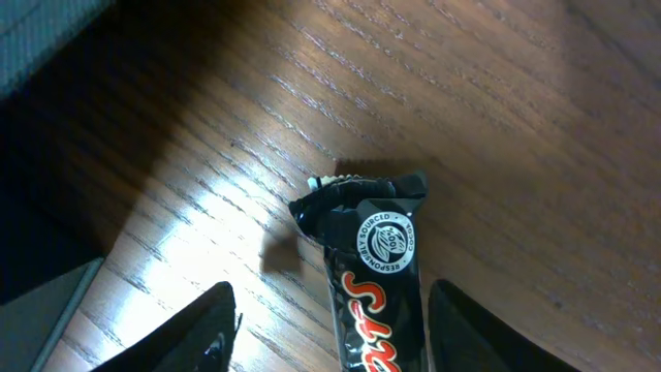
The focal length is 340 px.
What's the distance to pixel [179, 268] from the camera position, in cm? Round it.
11 cm
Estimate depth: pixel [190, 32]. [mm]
98 mm
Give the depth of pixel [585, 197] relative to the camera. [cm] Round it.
9 cm
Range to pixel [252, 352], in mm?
115 mm
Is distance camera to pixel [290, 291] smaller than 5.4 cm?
no
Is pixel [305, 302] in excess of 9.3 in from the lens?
no
